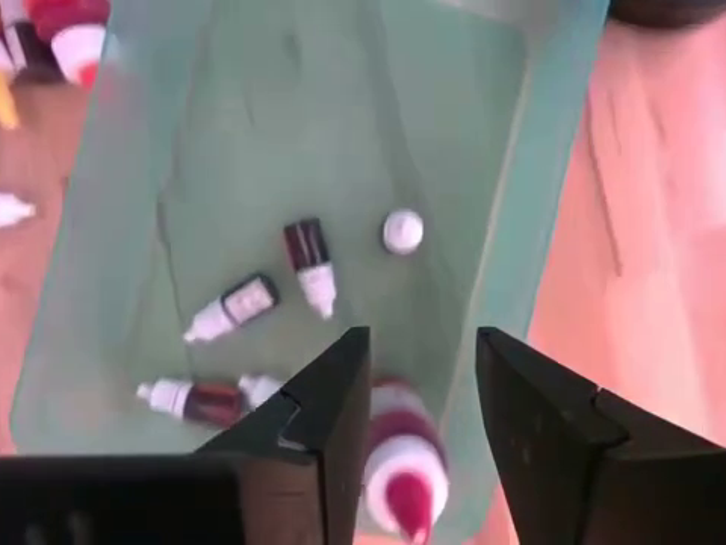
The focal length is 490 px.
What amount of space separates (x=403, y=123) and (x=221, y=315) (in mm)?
134

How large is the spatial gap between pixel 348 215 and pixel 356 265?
2.6 cm

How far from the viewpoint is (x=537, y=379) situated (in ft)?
0.27

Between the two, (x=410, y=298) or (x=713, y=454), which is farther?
(x=410, y=298)

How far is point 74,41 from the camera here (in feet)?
0.74

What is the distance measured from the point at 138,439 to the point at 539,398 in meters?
0.24

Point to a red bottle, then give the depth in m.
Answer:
(403,460), 0.162 m

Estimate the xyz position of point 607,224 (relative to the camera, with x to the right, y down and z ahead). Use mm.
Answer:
(133, -26, 260)

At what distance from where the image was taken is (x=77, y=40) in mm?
225

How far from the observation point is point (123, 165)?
0.837 feet

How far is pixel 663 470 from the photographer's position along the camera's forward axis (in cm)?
4.9

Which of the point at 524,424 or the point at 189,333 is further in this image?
the point at 189,333

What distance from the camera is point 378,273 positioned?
25.8 cm

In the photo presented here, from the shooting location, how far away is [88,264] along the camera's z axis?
0.837 ft

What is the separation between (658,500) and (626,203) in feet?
0.81

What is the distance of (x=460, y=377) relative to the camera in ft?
0.85

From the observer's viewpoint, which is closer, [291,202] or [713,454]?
[713,454]

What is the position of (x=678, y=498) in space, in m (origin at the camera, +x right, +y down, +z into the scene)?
(0.031, 0.022, 0.047)
